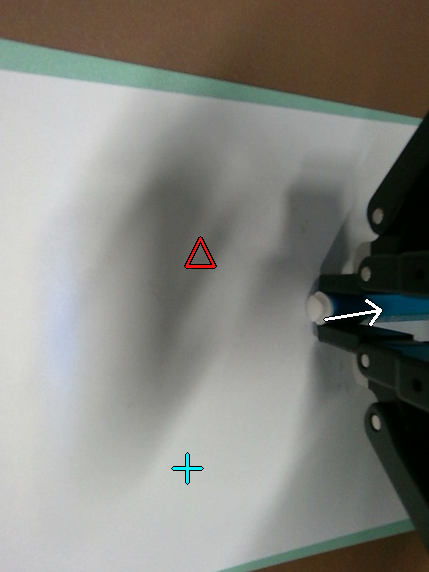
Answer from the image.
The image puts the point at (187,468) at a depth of 151 mm.
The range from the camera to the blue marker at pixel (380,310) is 152 mm.
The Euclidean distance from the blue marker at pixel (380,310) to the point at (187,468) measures 110 mm.
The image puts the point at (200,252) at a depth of 144 mm.
